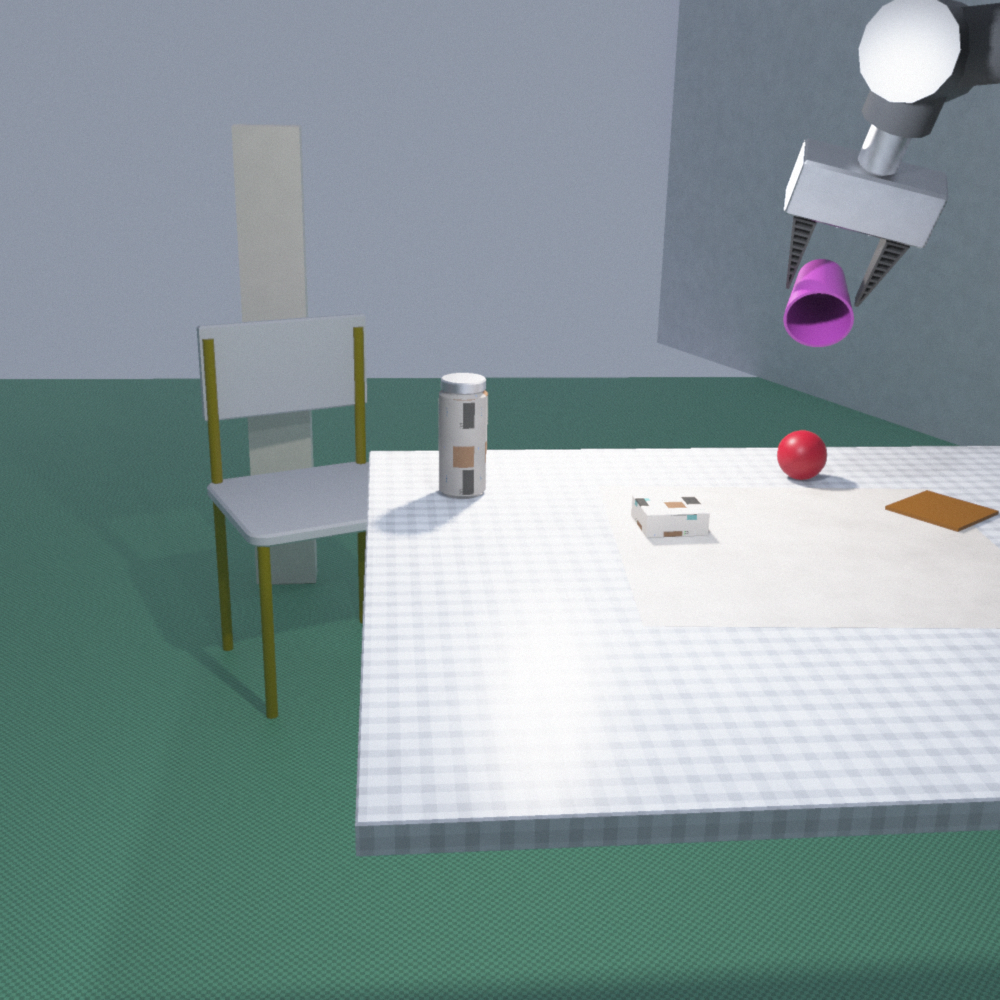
Q1. Which has the larger distance to the camera, the surface at (x=913, y=450) or the jar at (x=463, y=435)?
A1. the surface at (x=913, y=450)

Q2. Checking: how far is the ball at (x=802, y=455) from my camera right now?
A2. 1.55 meters

Q3. Is the box at (x=670, y=515) nearer the camera than the surface at (x=977, y=231), or is it the reverse?
A3. the box at (x=670, y=515)

Q4. Find the distance between the tile at (x=942, y=510) and the camera.
A4. 1.47 meters

Q5. From this vantage point, how far off is the surface at (x=456, y=441)?
A5. 1.46 meters

Q6. Depth to the surface at (x=948, y=505), please.
A6. 1.49 meters

Q7. Along the viewing direction, how far away is the surface at (x=760, y=531)?
A7. 1.40 meters

